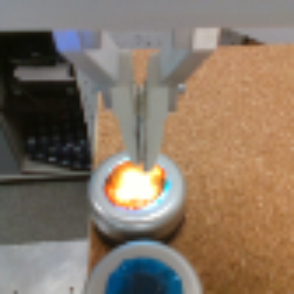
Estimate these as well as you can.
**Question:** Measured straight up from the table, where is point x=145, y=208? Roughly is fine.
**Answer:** It's 37 mm up.

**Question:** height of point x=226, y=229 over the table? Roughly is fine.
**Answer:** Its height is 0 mm.

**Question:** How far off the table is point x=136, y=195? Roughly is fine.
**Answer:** Its height is 39 mm.

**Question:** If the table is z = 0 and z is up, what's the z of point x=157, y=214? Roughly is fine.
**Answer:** Its height is 35 mm.

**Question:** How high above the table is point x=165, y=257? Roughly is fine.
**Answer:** It's 36 mm up.

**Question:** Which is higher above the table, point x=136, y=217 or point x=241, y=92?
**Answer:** Point x=136, y=217 is higher.

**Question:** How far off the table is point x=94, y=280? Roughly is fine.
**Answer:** Its height is 39 mm.

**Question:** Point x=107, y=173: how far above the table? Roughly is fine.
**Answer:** It's 38 mm up.

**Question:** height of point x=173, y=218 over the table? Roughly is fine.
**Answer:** It's 28 mm up.

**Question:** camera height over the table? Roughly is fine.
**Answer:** It's 242 mm up.

